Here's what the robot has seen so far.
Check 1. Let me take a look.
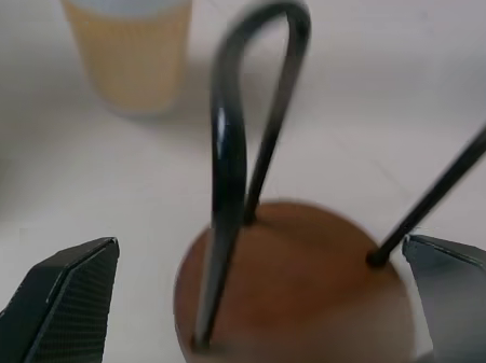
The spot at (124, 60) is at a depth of 22.1 centimetres.
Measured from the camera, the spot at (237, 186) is 8.3 centimetres away.
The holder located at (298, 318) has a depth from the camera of 19.0 centimetres.
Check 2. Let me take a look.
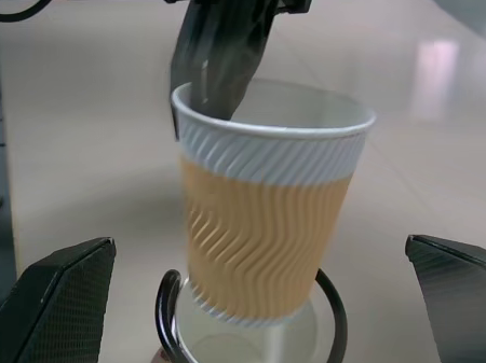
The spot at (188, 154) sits 13.9 centimetres from the camera.
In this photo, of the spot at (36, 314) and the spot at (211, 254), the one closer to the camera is the spot at (36, 314).
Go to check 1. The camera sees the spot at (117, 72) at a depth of 22.7 centimetres.
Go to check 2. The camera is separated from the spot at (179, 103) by 13.8 centimetres.
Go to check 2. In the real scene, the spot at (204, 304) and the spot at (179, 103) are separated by 8.0 centimetres, point to point.
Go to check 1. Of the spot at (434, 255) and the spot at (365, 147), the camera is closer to the spot at (434, 255).
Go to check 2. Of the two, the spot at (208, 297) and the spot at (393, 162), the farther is the spot at (393, 162).
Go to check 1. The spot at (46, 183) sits 21.9 centimetres from the camera.
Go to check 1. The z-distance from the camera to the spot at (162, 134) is 25.1 centimetres.
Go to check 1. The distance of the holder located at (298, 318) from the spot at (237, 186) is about 12.6 centimetres.
